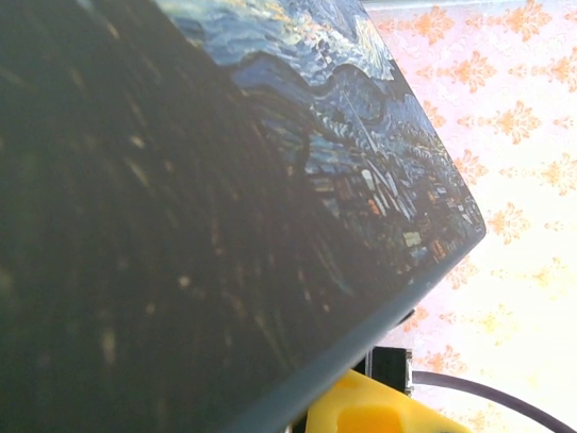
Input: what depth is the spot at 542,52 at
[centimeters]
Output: Around 59.4 cm.
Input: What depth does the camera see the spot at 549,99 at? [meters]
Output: About 0.589 m.
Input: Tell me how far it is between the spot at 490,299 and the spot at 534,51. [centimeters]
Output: Roughly 35.2 cm.
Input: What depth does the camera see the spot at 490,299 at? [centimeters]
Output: The depth is 59.3 cm.
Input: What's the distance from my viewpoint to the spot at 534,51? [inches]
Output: Roughly 23.5 in.
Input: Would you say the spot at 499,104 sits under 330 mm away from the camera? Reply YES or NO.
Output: NO.
